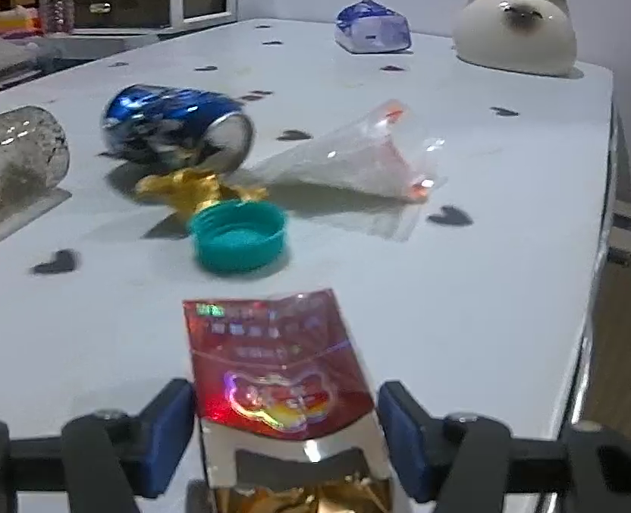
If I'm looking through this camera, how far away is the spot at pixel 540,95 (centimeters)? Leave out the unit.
60.2

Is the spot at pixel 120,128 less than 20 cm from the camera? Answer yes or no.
no

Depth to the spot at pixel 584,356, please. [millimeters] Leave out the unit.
223

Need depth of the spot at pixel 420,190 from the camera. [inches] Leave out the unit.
14.0

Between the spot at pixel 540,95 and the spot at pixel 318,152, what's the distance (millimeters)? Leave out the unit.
390

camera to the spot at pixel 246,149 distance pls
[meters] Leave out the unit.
0.369

